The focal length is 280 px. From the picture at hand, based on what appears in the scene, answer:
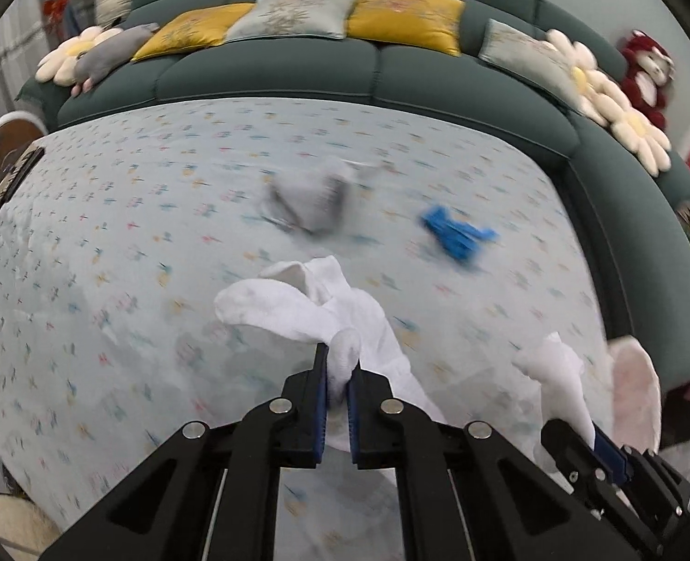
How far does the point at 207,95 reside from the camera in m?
0.642

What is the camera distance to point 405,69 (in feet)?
2.053

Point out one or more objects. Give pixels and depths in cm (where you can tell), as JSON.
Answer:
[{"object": "small side table", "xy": [9, 161]}, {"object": "flowered tablecloth", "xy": [105, 255], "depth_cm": 20.0}, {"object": "white knitted glove", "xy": [299, 300], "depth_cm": 13.2}]

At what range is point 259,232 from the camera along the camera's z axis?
226 millimetres

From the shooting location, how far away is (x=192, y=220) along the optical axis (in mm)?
228

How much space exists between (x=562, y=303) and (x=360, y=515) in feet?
0.821

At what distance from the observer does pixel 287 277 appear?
13.9 cm

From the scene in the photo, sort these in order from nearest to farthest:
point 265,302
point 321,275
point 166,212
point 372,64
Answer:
point 265,302
point 321,275
point 166,212
point 372,64

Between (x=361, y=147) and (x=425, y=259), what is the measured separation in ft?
0.521

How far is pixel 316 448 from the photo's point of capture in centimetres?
6.6

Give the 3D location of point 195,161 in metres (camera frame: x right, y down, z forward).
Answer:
(-0.170, -0.135, 0.271)

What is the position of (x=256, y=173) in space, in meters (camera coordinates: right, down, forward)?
(-0.089, -0.107, 0.263)

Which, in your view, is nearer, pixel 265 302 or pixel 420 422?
pixel 420 422

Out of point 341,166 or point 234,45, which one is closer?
point 341,166

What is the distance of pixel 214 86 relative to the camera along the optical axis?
0.625 meters

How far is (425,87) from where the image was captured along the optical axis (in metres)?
0.624

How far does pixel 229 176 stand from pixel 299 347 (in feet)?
0.624

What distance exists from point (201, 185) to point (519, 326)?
324 millimetres
